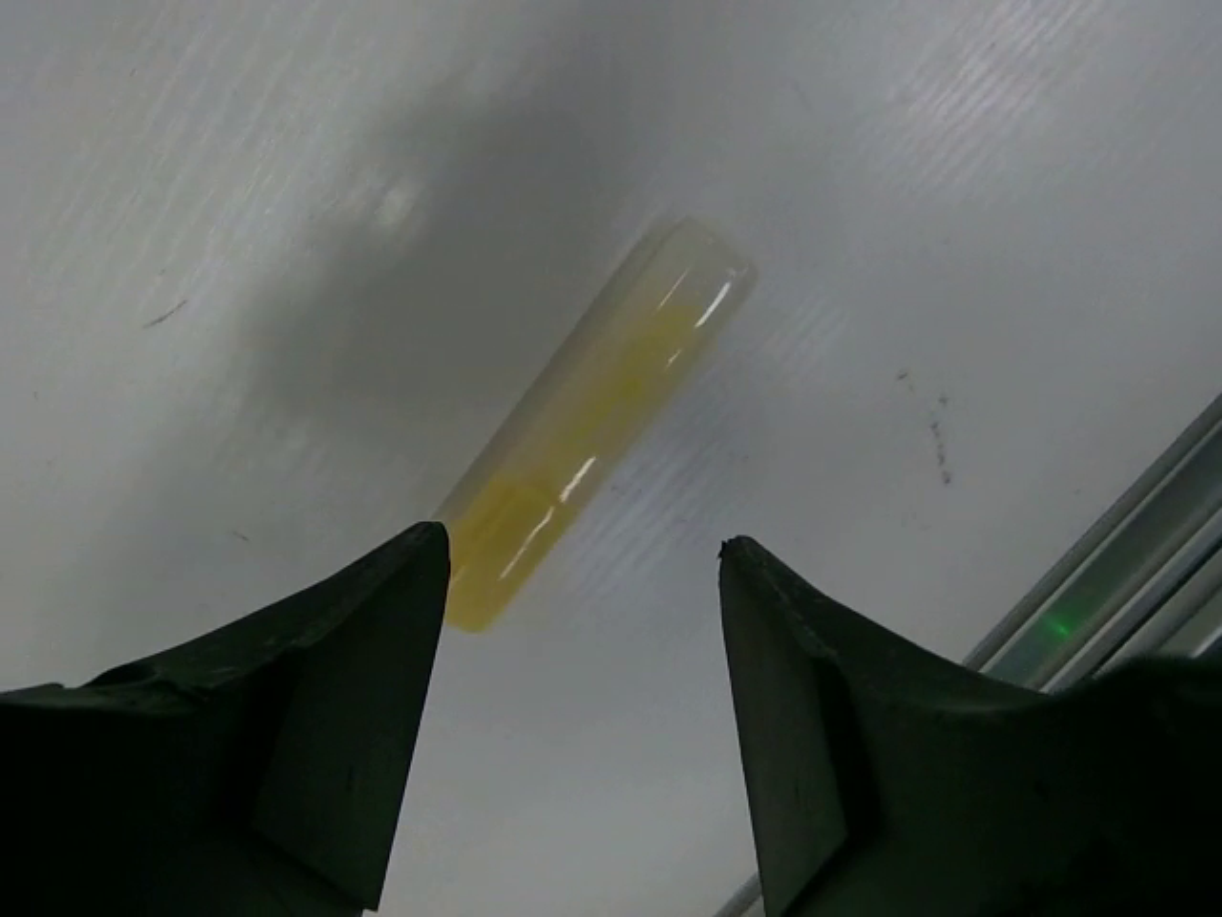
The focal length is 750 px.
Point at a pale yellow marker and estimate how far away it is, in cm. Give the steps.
Pixel: (652, 323)
Edge pixels: (531, 390), (619, 457)
Span in pixels = √((619 − 531)² + (457 − 390)²) = 111 px
Actual span ≈ 2.9 cm
Depth = focal length × actual span / span in pixels = 750 × 2.9 / 111 = 19.6 cm
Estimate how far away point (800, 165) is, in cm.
17.9
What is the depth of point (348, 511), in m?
0.19
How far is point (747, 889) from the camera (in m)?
0.27
